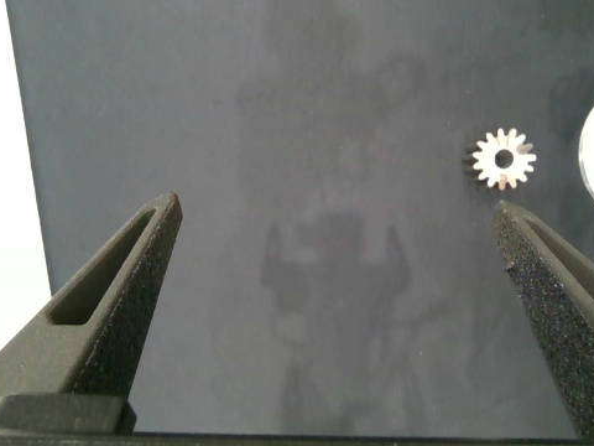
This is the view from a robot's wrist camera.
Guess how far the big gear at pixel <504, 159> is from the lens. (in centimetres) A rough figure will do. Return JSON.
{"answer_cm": 35}

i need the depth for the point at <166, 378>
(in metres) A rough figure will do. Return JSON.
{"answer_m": 0.40}

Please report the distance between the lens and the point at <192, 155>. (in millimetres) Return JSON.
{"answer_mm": 384}

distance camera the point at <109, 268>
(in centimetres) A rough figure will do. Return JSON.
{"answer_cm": 9}

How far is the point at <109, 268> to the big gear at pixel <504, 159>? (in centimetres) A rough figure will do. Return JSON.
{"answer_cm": 35}

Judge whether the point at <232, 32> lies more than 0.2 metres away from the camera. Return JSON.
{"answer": true}

